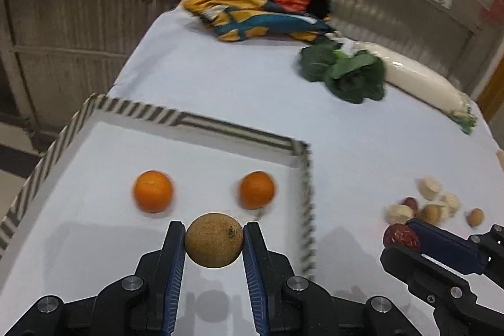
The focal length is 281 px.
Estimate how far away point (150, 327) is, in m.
0.07
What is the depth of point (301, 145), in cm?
26.0
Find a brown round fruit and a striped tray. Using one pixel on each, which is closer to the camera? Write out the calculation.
Brown round fruit: at (215, 240), depth ≈ 11.0 cm
Striped tray: at (299, 182), depth ≈ 25.5 cm
Compare the depths: 11.0 < 25.5
Answer: brown round fruit
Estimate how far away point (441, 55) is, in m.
0.55
